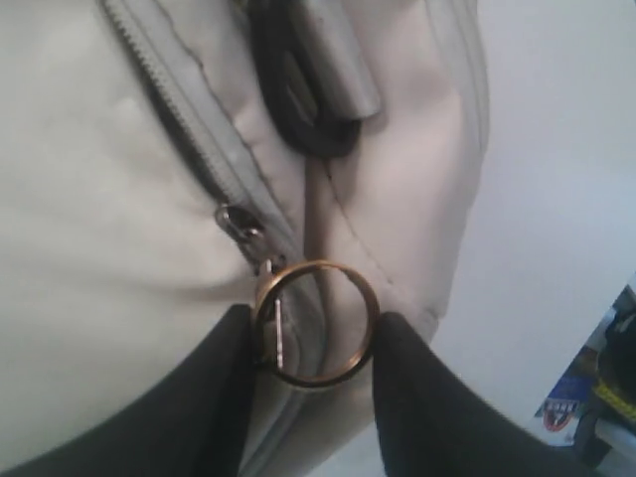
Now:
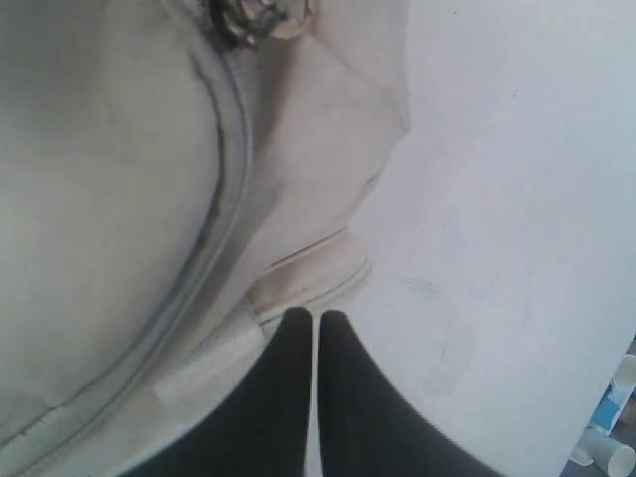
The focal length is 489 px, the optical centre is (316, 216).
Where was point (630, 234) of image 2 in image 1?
[547, 326]
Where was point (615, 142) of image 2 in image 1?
[552, 240]
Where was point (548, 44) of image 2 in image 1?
[516, 139]
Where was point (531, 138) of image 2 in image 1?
[484, 224]
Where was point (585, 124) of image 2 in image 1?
[532, 219]
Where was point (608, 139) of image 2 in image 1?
[547, 236]
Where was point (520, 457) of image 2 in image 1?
out of view
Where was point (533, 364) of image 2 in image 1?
hidden
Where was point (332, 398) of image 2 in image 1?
on the gripper
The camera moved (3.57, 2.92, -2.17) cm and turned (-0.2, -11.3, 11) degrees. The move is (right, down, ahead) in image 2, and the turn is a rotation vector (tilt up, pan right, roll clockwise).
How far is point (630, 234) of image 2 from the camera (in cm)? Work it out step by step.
In image 1: (547, 326)
Lens distortion: small
Without the rotation = (547, 326) rotated by (0.2, 11.3, -11) degrees = (698, 276)
Shift in x = 698 - 630 = 68 px
Pixels from centre = 698 - 316 = 382 px
Depth = (focal length · move right - pixels from centre · move ahead) / shift = (489 · 3.57 - 382 · (-2.17)) / 68 = (1745.73 - (-828.94)) / 68 = 2574.67 / 68 = 37.9 cm
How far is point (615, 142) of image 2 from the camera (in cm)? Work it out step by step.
In image 1: (552, 240)
Lens distortion: small
Without the rotation = (552, 240) rotated by (0.2, 11.3, -11) degrees = (685, 180)
Shift in x = 685 - 615 = 70 px
Pixels from centre = 685 - 316 = 369 px
Depth = (focal length · move right - pixels from centre · move ahead) / shift = (489 · 3.57 - 369 · (-2.17)) / 70 = (1745.73 - (-800.73)) / 70 = 2546.46 / 70 = 36.4 cm
